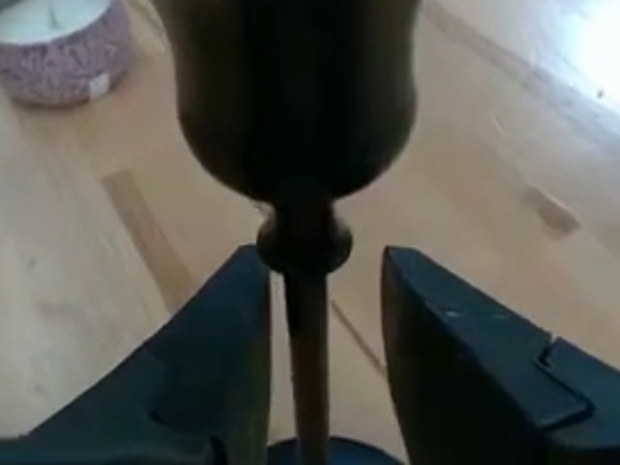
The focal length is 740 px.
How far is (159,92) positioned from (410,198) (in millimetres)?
118

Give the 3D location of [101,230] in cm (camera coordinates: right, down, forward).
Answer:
(-7.3, -0.1, 26.0)

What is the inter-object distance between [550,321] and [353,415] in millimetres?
66

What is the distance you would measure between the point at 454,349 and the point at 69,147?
24.1 centimetres

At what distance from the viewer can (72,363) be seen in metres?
0.225

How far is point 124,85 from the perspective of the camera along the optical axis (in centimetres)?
31.3

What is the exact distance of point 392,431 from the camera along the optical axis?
8.17 inches

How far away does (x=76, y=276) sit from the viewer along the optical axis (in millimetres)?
246

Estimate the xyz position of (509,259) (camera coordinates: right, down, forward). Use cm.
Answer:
(6.3, 0.8, 24.3)

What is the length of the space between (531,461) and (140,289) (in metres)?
0.192

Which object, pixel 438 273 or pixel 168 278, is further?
pixel 168 278

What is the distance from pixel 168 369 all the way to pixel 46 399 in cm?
16.4

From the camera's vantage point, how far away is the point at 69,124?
0.975ft

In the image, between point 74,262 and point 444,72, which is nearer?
point 74,262

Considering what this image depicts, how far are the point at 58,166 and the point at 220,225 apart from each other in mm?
74

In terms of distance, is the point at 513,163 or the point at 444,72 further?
the point at 444,72

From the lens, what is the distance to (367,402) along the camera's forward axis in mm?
213

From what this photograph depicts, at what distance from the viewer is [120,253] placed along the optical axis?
9.93 inches

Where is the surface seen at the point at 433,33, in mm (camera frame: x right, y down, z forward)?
(54, -88, 327)

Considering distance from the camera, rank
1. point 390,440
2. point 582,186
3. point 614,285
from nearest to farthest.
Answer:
point 390,440, point 614,285, point 582,186

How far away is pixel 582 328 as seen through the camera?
0.226m

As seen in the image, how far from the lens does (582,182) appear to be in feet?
0.867

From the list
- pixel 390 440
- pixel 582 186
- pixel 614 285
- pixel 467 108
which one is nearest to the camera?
pixel 390 440
